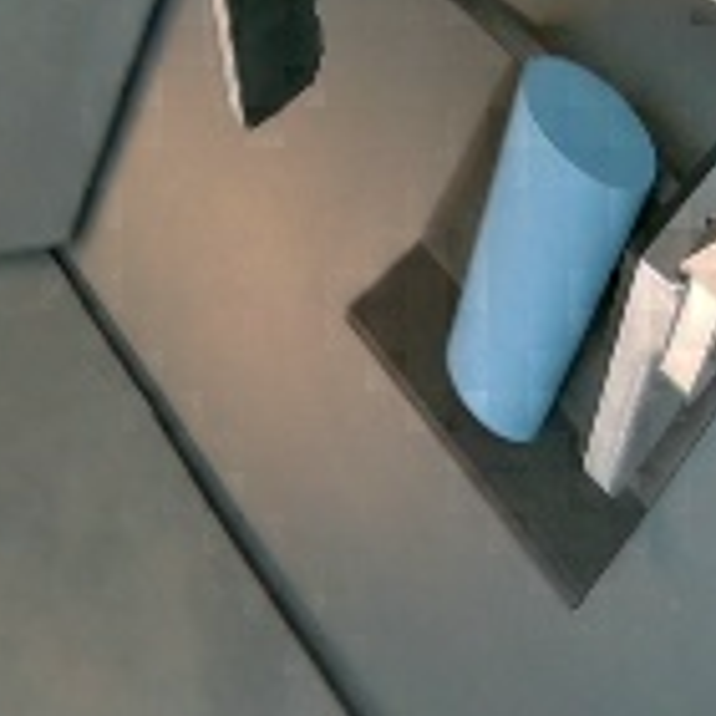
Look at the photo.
Q: Along the viewing direction, how far away is the spot at <246, 286> in centimetres? Answer in a sentence.
A: Along the camera's viewing axis, the spot at <246, 286> is 38.3 centimetres out.
Q: In this photo, does the spot at <530, 550> lie less than 10 centimetres from the point the shot was taken from?
A: no
Q: Which is nearer to the camera, would you say: the spot at <398, 459> or the spot at <33, 408>? Answer in a sentence.
A: In the depth comparison of the spot at <398, 459> and the spot at <33, 408>, the closer one is the spot at <398, 459>.
Q: In the actual world, the spot at <530, 550> is how far from the spot at <490, 434> in centimetres? Answer in a sentence.
A: The vector from the spot at <530, 550> to the spot at <490, 434> has a length of 3.5 centimetres.
Q: How far off is the spot at <490, 434> from whoever took this picture in centimetres? Answer in a sentence.
A: In camera coordinates, the spot at <490, 434> has a depth of 28.9 centimetres.
